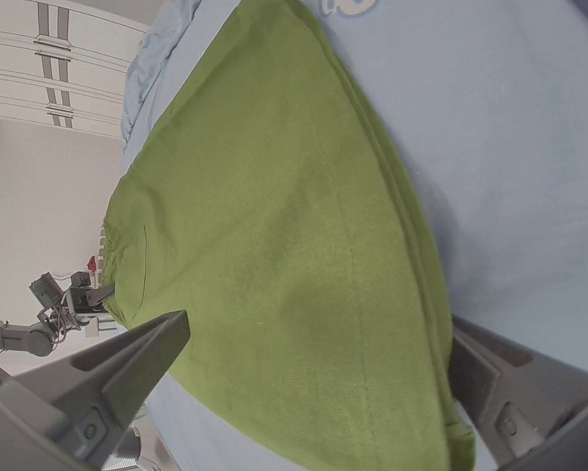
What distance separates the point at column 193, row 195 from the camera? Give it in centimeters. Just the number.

18.4

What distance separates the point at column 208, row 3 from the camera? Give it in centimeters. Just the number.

27.2

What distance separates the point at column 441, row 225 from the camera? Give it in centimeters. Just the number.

7.3

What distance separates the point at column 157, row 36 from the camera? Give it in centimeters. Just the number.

41.5

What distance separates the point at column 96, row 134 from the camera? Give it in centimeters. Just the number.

177.6

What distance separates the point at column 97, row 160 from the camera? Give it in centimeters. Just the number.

200.5

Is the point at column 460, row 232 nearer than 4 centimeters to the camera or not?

No.

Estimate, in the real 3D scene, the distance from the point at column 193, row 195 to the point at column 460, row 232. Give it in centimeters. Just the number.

18.3

